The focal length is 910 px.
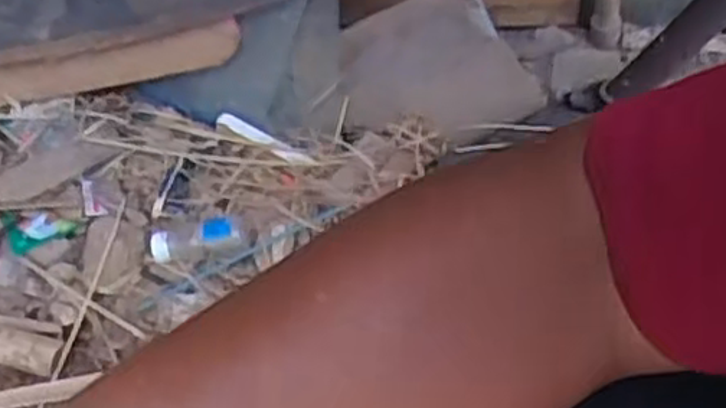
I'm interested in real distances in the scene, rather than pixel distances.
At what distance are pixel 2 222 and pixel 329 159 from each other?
1.151ft

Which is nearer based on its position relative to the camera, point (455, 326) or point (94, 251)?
point (455, 326)

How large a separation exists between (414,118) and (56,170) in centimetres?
38.8

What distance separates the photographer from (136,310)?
91.8 centimetres

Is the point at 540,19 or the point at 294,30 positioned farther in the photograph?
the point at 540,19

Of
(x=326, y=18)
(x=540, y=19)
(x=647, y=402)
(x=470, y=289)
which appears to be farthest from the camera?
(x=540, y=19)

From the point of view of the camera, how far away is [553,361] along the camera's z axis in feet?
1.138

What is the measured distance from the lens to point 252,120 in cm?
102.3

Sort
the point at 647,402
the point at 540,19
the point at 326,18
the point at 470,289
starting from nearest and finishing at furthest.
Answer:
the point at 470,289 → the point at 647,402 → the point at 326,18 → the point at 540,19

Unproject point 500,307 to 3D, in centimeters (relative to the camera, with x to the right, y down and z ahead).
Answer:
(5.1, 3.9, 33.3)

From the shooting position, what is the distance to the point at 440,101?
1015mm

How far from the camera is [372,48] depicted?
0.976m

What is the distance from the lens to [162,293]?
2.973 feet

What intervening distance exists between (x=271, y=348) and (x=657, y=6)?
2.861 ft

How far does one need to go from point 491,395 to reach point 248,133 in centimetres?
69.6

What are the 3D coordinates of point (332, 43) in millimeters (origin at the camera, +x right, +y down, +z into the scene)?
(-32, -168, 965)

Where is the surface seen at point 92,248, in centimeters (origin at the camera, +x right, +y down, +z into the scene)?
(-28.6, 4.8, 98.6)

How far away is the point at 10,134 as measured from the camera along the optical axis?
103.7 cm

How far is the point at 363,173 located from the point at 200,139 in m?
0.187

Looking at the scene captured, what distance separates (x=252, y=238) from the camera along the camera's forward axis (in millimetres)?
940

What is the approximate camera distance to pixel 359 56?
982 millimetres

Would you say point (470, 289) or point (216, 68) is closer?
point (470, 289)

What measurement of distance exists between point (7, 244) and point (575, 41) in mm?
679
